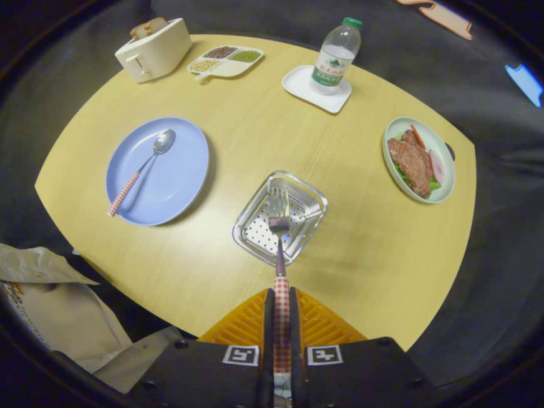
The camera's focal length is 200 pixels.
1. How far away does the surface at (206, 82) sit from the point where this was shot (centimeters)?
37.1 cm
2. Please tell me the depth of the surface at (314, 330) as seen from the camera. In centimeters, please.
8.3 cm
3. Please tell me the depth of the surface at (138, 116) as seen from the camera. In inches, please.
14.1 in
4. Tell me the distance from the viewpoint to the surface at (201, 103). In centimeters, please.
36.2 cm
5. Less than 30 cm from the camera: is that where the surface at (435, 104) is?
no
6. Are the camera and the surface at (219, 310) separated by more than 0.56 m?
no
